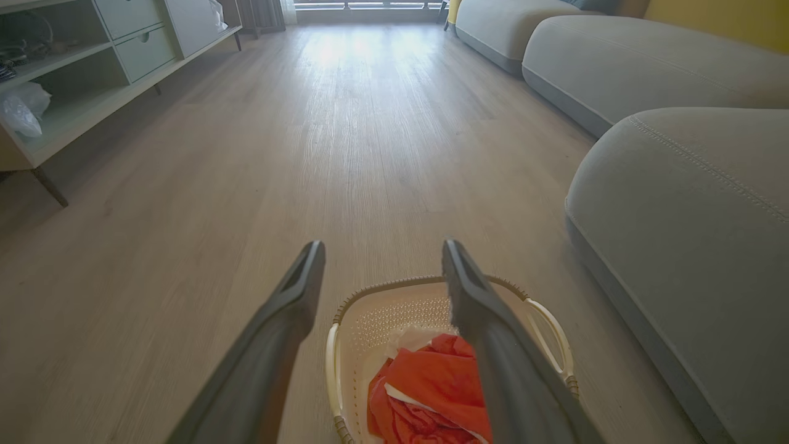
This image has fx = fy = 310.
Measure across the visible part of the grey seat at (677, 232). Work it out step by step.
Real size ≈ 46.5 cm
Opposite edges: (677, 107), (677, 399)
Size in the image = 399 - 107 = 292 px
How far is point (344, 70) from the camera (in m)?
1.848
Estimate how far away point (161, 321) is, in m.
0.598
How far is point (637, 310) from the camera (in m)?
0.490
